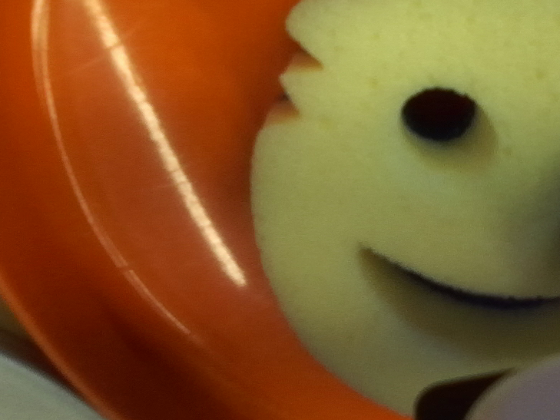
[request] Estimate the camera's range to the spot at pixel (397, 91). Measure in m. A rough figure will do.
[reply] 0.15 m.
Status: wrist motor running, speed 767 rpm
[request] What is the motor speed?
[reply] The wrist motor speed is 767 rpm.
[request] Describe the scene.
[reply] A pale yellow sponge with a cut-out eye and a curved smile sits against a shiny orange bowl or dish. The sponge has a notched edge at the upper left, and bright streaks of light reflect off the orange surface. Part of a dark and pale grey object shows in the bottom right corner.
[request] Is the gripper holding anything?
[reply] The gripper doesn't appear to be holding anything, though only a small part of what may be a gripper finger shows at the bottom right.
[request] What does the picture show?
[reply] It shows a close-up of a pale yellow smiley-face sponge in a glossy orange bowl or dish.
